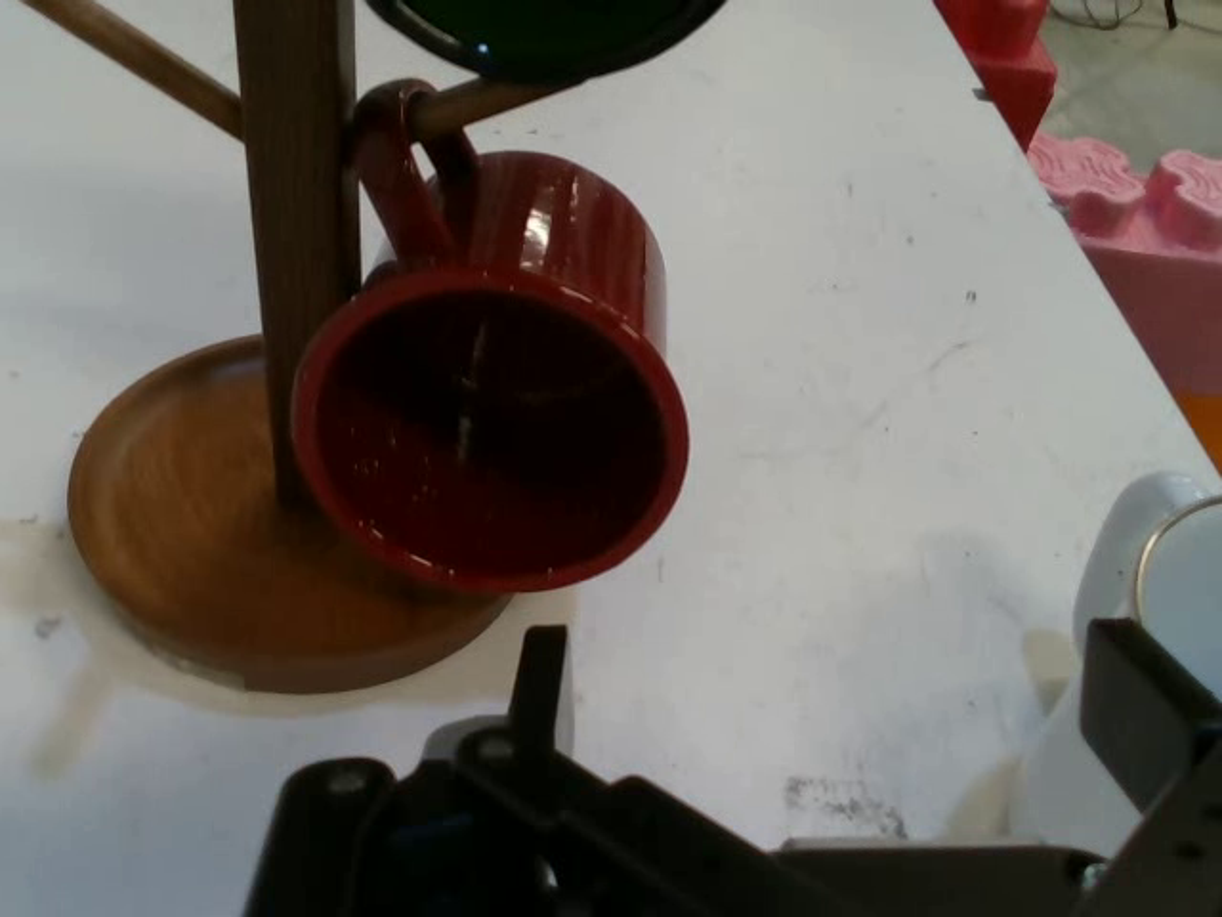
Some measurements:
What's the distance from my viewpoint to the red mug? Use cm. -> 37.5
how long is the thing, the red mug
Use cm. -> 12.4
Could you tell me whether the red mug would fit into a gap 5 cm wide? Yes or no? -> No.
